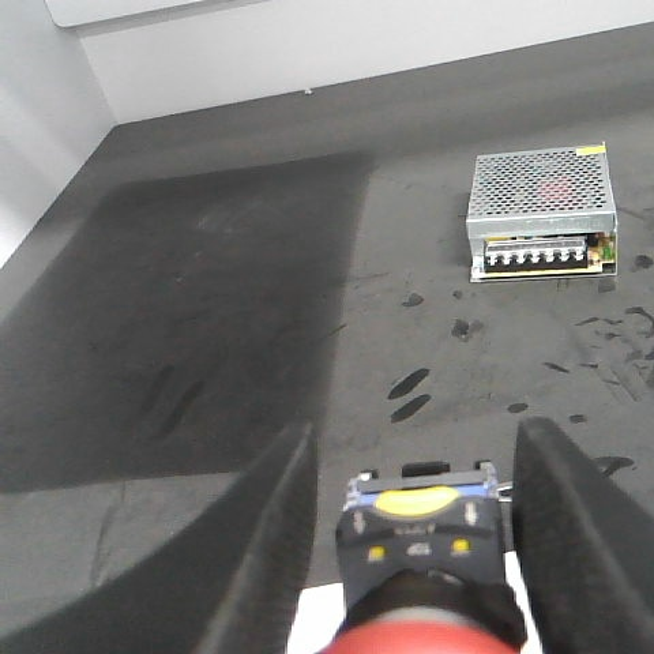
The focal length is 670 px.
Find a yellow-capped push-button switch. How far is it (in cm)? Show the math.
Pixel: (416, 503)
Edge pixels: (375, 506), (454, 499)
Apparent size = √((454 − 375)² + (506 − 499)²) = 79 px
True size ≈ 1.3 cm
Distance from the camera = focal length × true size ÷ apparent size = 670 × 1.3 ÷ 79 = 11.0 cm
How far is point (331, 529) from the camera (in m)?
0.321
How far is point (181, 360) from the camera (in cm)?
45.0
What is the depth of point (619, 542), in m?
0.081
